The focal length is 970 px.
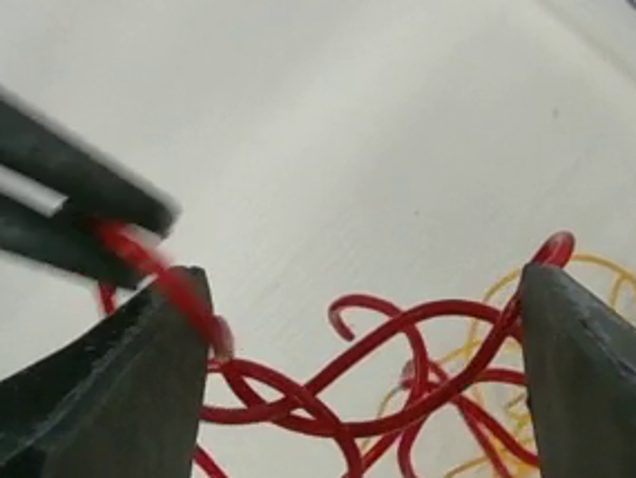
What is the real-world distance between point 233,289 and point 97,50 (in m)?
0.180

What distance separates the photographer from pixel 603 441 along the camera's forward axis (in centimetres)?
9.7

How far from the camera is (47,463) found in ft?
0.260

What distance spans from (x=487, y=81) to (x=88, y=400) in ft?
1.078

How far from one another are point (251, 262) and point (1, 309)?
140 millimetres

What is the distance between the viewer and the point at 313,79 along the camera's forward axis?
44.3cm

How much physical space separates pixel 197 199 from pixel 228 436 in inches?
4.47

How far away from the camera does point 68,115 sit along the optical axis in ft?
1.679

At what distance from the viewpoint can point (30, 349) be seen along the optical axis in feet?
1.505

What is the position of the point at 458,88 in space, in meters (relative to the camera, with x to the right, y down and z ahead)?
(0.060, -0.064, 0.404)

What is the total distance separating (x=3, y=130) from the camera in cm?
11.3

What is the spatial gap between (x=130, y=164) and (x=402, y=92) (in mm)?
144

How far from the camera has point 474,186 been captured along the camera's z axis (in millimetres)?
382

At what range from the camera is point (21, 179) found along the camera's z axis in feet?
0.427

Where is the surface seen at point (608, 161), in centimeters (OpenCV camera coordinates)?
(11.0, -2.9, 36.0)

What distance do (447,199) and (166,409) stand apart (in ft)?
0.909

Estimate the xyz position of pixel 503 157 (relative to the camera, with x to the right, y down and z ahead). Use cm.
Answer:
(7.4, -3.3, 38.1)

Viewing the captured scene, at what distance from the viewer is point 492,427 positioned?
34.0cm
